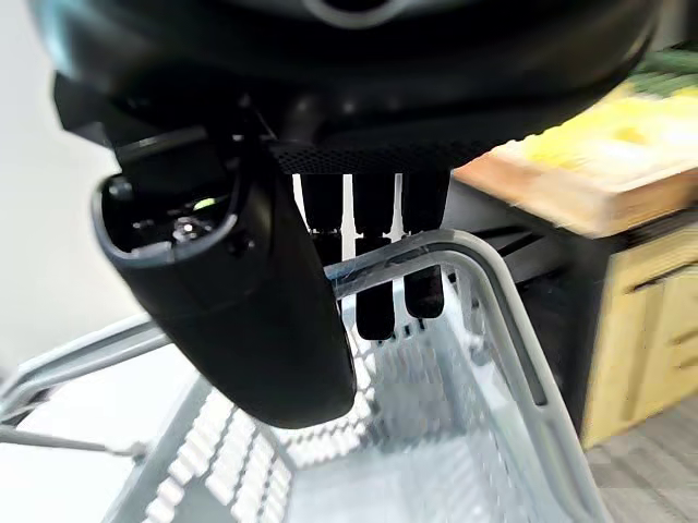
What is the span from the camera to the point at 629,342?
22.17 inches

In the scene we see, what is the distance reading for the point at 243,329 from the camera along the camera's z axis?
2.50 inches

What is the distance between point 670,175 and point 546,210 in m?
0.153

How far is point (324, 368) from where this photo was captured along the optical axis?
0.259ft

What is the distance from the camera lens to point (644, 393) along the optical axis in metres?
0.633

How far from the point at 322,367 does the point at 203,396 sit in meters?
0.229

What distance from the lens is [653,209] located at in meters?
0.446

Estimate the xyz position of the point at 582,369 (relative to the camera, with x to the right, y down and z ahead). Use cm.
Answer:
(40.0, 16.6, 55.7)

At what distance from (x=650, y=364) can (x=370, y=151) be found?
2.620 ft

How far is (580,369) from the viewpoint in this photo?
0.561 m

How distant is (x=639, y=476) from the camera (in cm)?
68.4

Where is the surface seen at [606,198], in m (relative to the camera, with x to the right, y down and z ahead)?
(0.344, -0.098, 0.434)

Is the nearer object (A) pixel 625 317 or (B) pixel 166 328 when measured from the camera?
(B) pixel 166 328

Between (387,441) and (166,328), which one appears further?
(387,441)

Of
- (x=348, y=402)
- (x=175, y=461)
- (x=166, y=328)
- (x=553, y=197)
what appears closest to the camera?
(x=166, y=328)

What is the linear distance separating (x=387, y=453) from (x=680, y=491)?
71.9 centimetres

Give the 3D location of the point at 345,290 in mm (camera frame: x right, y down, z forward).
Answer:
(-1, 5, 94)

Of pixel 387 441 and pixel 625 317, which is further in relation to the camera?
pixel 625 317

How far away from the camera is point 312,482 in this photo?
0.385m

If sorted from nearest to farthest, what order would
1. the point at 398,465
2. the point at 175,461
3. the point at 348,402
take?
the point at 348,402
the point at 175,461
the point at 398,465

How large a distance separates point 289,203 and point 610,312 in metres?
0.625

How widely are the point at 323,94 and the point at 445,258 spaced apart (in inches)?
2.58

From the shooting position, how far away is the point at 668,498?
642 millimetres
